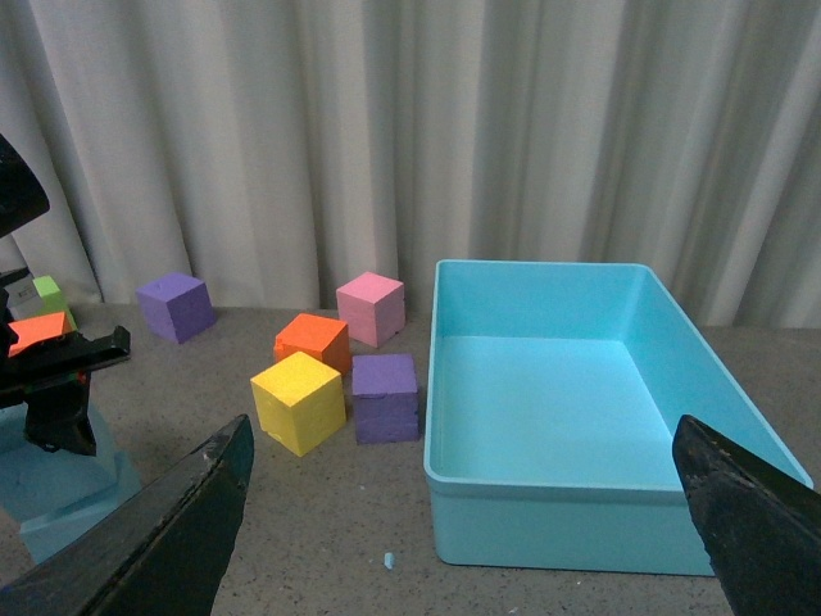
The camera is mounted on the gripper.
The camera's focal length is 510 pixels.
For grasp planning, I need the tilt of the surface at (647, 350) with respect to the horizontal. ~87°.
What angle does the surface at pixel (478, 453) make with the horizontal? ~2°.
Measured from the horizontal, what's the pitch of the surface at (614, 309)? ~89°.
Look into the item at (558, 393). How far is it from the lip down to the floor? ~0.097 metres.
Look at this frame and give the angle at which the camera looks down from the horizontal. ~28°.
